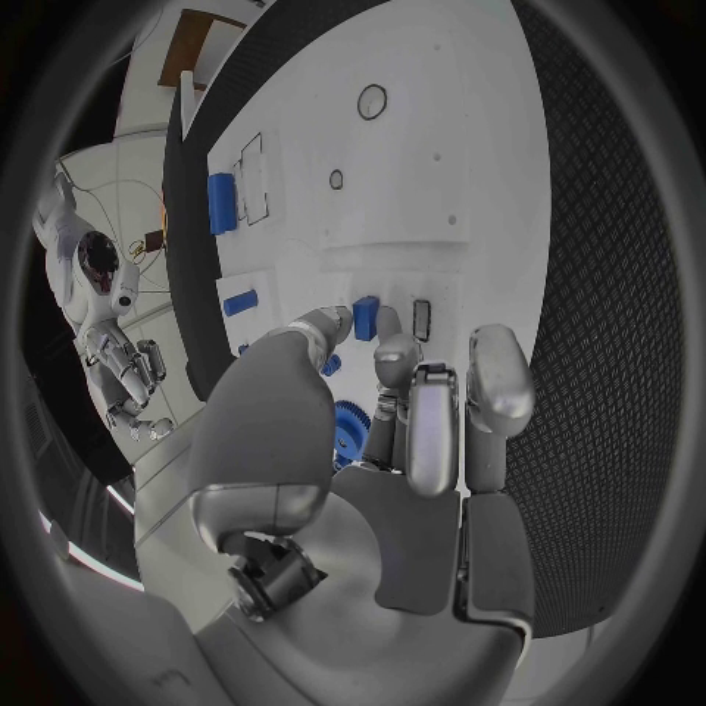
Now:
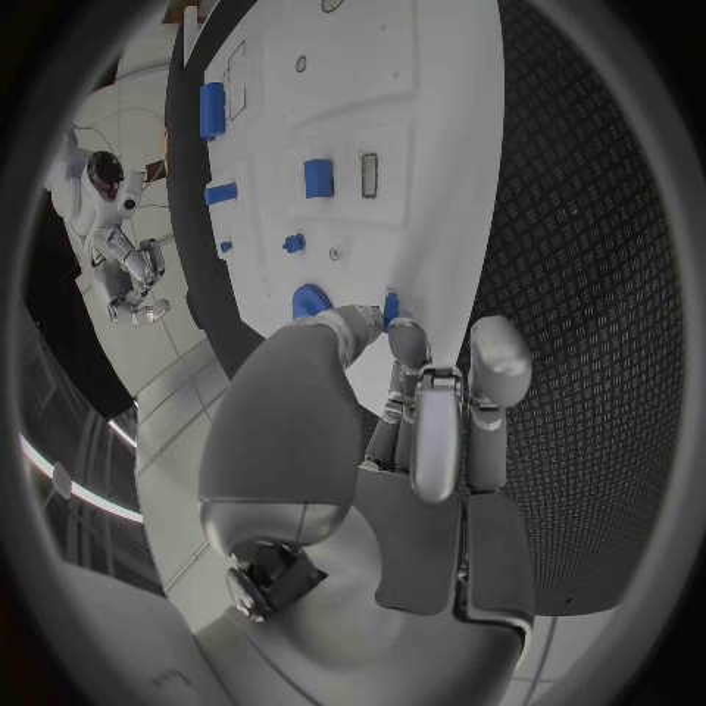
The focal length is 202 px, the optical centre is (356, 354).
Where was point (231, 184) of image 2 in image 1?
[250, 292]
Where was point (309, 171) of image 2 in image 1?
[360, 315]
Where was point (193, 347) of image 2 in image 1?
[192, 416]
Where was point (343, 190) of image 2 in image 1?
[391, 330]
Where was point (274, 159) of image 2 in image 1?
[302, 276]
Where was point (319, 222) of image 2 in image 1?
[360, 350]
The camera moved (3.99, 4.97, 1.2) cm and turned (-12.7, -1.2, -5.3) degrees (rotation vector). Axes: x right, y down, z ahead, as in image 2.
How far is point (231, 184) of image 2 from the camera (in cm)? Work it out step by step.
Match in image 1: (250, 292)
Lens distortion: too large to triangulate
Estimated depth ≈ 17.7 cm
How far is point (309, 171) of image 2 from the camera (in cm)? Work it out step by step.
Match in image 1: (360, 315)
Lens distortion: too large to triangulate
Estimated depth ≈ 11.2 cm
